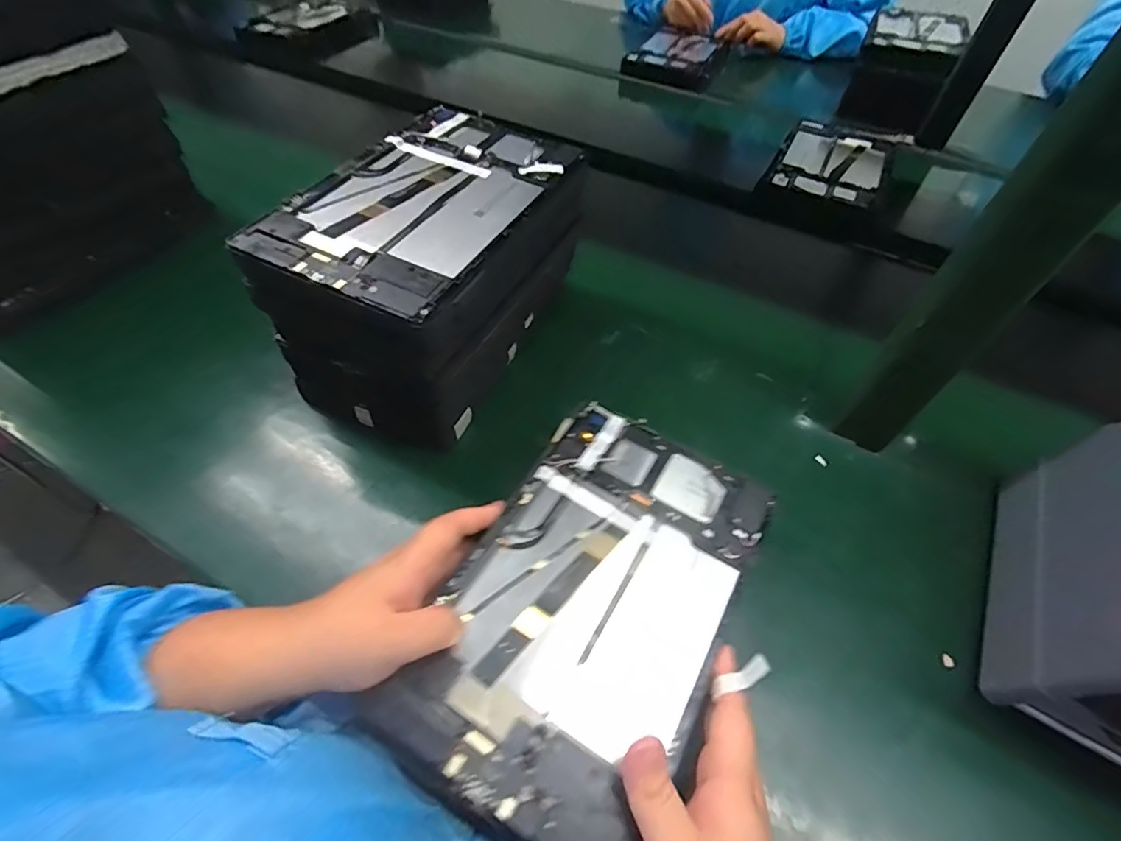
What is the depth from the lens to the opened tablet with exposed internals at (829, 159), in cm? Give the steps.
Edges: (780, 150), (884, 175)
Real span across the line of sight ≈ 15.3 cm
Span in pixels = √((884 - 780)² + (175 - 150)²) = 107 px
Focal length ≈ 510 px
Distance = focal length · real span / span in pixels = 510 · 15.3 / 107 = 72.9 cm
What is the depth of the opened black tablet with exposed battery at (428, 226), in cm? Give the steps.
Edges: (227, 244), (584, 162)
Real span across the line of sight ≈ 26.2 cm
Span in pixels = √((584 - 227)² + (244 - 162)²) = 366 px
Distance = focal length · real span / span in pixels = 510 · 26.2 / 366 = 36.5 cm
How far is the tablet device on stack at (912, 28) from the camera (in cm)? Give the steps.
Edges: (872, 26), (970, 37)
Real span across the line of sight ≈ 16.4 cm
Span in pixels = √((970 - 872)² + (37 - 26)²) = 99 px
Distance = focal length · real span / span in pixels = 510 · 16.4 / 99 = 84.5 cm
